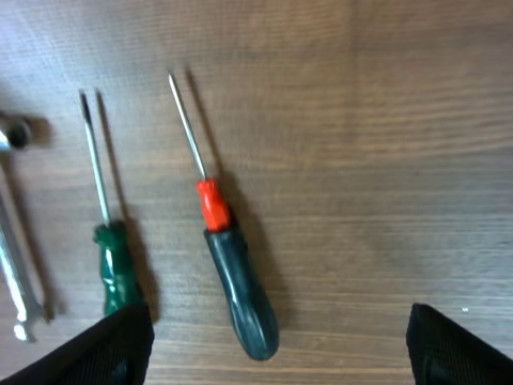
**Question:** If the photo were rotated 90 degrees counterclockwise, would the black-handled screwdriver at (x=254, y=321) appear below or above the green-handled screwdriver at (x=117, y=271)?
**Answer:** above

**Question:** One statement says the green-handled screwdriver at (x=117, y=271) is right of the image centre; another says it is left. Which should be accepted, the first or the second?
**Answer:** the second

